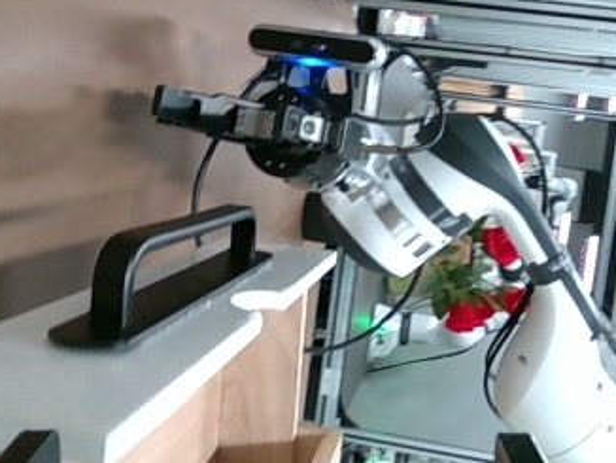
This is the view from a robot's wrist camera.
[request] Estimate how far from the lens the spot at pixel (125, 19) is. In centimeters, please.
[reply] I'd say 56.2 cm.
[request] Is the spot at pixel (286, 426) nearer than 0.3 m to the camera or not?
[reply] Nope.
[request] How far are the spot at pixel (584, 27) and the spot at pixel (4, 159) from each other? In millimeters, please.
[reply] approx 1227 mm
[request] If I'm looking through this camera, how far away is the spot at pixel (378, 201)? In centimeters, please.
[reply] I'd estimate 65.0 cm.
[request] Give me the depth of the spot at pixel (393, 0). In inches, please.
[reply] That's 56.8 in.
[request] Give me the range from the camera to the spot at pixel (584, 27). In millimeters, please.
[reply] 1372 mm or so.
